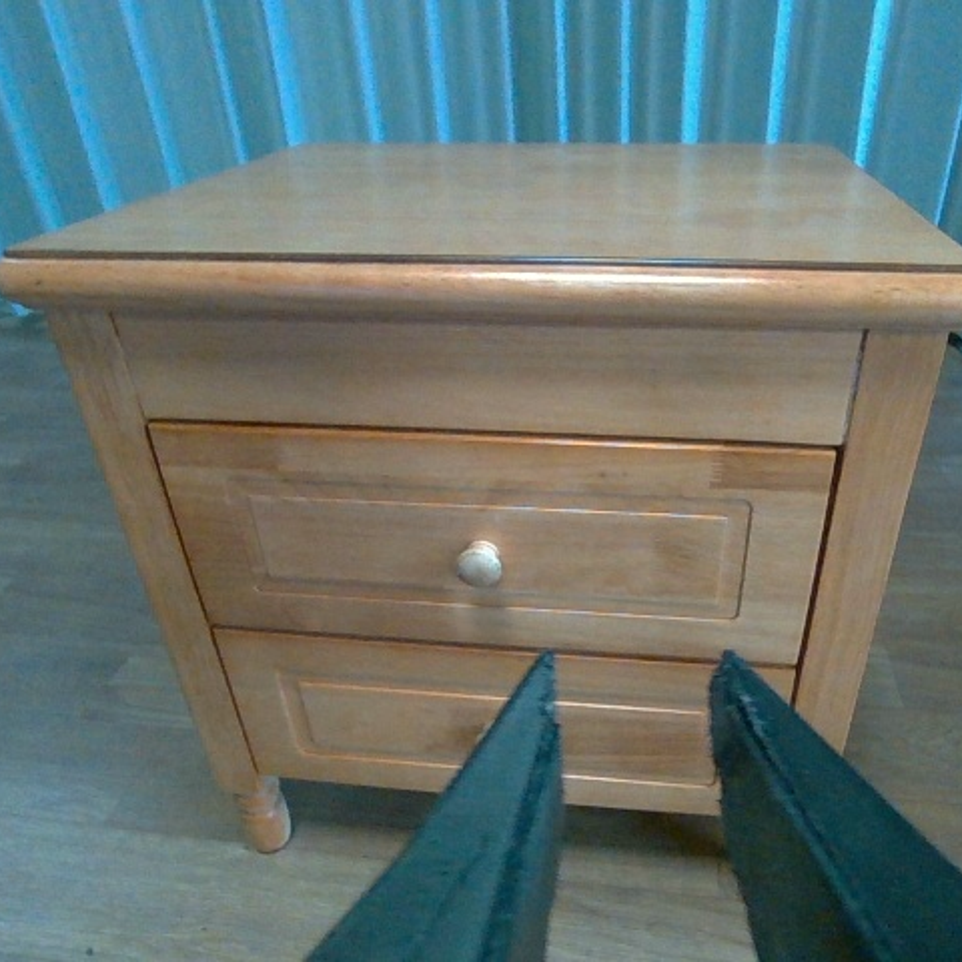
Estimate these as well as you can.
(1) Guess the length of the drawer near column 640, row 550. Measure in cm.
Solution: 36.4
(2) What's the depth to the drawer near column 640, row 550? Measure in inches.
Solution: 17.3
